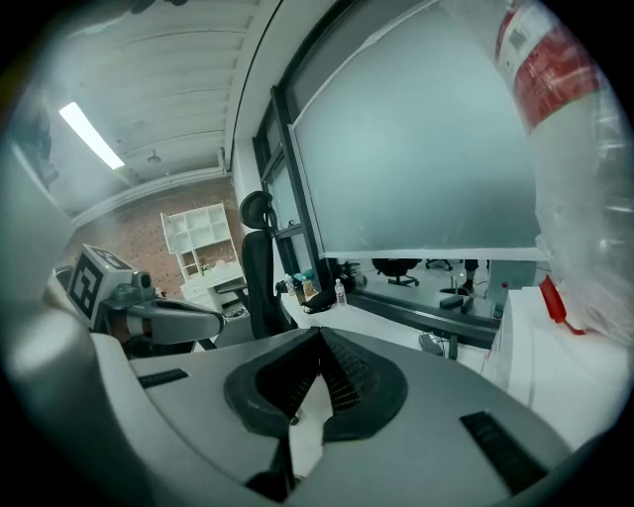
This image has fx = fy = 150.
Prompt: Which is nearer in depth, the point at [346, 287] or the point at [322, 175]?
Response: the point at [322, 175]

Prompt: Which is nearer in depth, the point at [289, 253] or the point at [301, 203]?
Response: the point at [301, 203]

Prompt: Which is nearer in depth, the point at [333, 216] or the point at [231, 236]?
Response: the point at [333, 216]

Prompt: How much distance separates the camera from the point at [229, 163]? No need to be exact.
Response: 2.3 meters

Prompt: If you measured straight from the point at [322, 175] to the point at [301, 203] with a ruler, what would you get? No need to be exact.
Response: 0.3 meters

